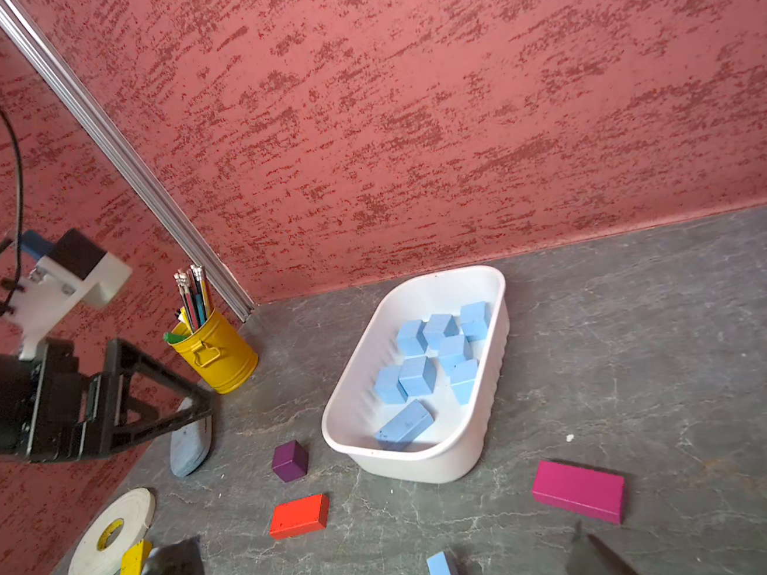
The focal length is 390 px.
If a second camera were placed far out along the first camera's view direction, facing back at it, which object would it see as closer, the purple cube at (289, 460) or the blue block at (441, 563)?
The purple cube

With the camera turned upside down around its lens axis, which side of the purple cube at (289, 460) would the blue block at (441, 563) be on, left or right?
Left

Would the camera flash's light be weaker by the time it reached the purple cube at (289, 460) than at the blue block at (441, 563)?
Yes

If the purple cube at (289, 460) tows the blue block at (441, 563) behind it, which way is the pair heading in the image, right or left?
Left

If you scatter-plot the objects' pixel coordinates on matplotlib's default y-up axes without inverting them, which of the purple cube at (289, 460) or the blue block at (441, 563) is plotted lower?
The purple cube

